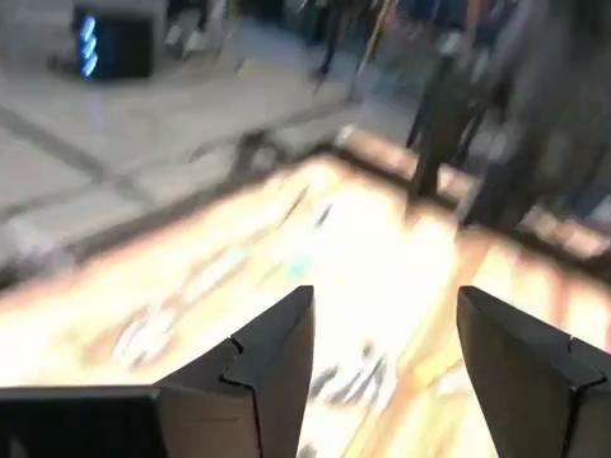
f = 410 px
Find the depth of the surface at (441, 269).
Close to 0.56 m.
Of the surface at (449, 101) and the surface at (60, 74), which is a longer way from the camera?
The surface at (60, 74) is the farther one.
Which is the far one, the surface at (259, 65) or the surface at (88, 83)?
The more distant is the surface at (259, 65).
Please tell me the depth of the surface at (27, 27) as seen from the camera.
The surface at (27, 27) sits about 3.01 m away.
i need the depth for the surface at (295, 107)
I'd say 3.61 m.
